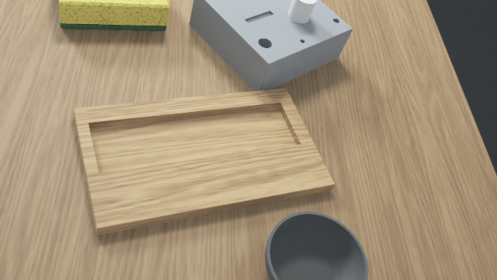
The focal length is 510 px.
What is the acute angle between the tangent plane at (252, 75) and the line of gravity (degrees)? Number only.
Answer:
0
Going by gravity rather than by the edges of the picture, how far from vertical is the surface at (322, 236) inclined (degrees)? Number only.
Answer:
40
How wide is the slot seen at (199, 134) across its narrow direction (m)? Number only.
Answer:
0.052
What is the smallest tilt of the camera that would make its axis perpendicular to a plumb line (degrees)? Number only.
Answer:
49
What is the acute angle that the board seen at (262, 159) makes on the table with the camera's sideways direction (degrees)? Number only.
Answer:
20
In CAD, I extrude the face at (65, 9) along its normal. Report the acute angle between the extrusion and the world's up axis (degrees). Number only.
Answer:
90
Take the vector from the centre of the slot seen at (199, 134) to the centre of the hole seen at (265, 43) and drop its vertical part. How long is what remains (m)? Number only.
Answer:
0.113
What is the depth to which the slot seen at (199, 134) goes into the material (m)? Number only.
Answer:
0.007
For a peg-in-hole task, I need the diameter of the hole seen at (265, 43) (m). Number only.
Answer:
0.014
